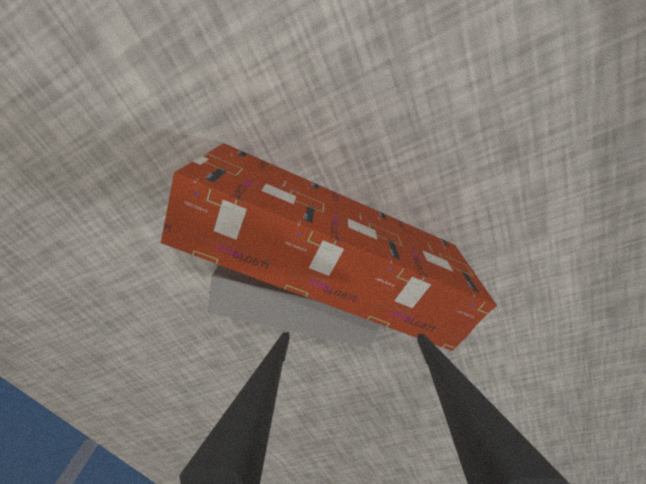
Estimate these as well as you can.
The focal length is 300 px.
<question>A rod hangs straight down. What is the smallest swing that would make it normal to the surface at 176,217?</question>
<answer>0 deg</answer>
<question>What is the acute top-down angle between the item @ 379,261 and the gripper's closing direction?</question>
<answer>25 deg</answer>
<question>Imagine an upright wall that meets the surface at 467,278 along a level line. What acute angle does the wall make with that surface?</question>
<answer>0 deg</answer>
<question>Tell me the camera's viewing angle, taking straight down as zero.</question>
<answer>29 deg</answer>
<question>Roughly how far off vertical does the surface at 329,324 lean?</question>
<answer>90 deg</answer>
